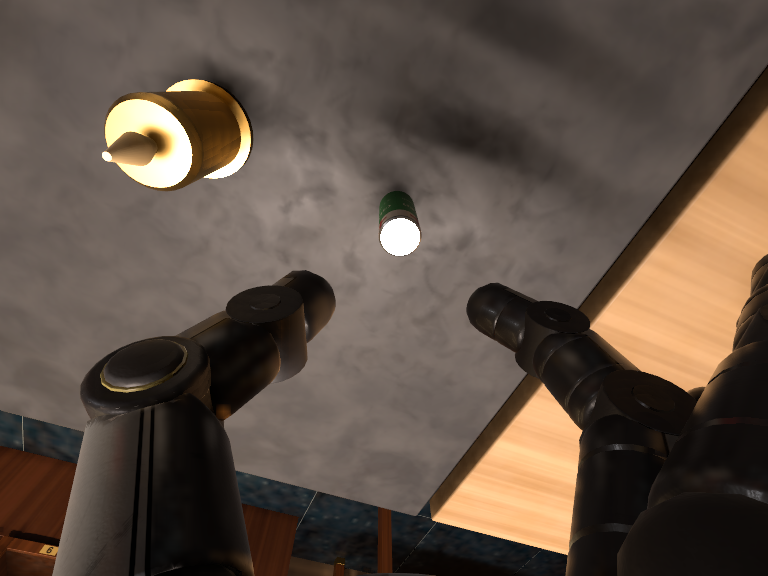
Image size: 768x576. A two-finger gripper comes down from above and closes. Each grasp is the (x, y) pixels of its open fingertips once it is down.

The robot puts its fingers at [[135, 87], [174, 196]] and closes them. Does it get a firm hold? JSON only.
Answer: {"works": true}

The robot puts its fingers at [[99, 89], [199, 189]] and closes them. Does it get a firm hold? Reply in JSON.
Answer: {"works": true}

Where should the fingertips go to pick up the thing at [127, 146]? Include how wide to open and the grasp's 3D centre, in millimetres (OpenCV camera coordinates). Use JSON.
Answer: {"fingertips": [[111, 80], [180, 203]], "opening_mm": 61, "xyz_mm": [-119, -72, 191]}

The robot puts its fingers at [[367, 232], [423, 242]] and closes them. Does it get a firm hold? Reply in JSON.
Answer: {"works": true}

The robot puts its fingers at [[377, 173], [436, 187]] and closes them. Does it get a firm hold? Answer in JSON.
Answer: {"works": false, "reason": "slips"}

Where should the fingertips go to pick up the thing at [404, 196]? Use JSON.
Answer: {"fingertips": [[363, 225], [433, 216]]}

